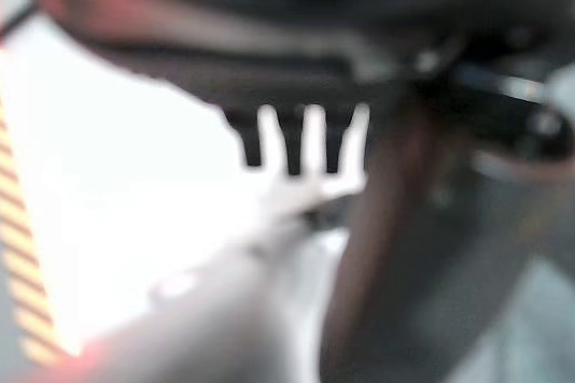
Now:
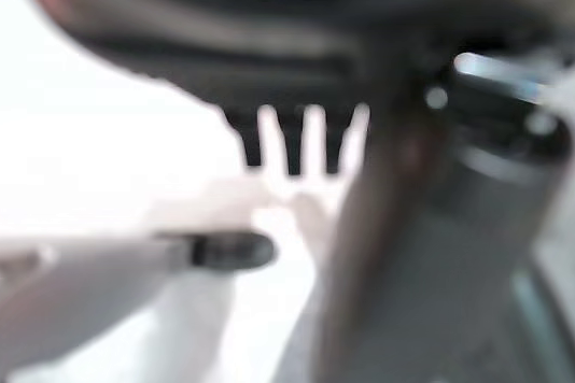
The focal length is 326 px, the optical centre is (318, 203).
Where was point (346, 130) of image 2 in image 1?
on the gripper
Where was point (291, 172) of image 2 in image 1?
on the gripper
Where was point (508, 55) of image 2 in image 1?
on the gripper
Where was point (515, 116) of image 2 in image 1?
on the gripper
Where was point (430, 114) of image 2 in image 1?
on the gripper
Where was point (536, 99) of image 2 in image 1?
on the gripper
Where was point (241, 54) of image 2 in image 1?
on the gripper
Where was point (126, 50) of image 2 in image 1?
on the gripper
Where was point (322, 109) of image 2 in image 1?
on the gripper
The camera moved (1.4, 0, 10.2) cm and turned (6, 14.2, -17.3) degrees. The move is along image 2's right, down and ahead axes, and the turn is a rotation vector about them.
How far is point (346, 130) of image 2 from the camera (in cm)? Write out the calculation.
In image 1: it moves with the camera, so can't triangulate
Estimated depth: about 12.7 cm
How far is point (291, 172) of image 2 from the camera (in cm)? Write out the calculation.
In image 1: it moves with the camera, so can't triangulate
Estimated depth: about 18.8 cm
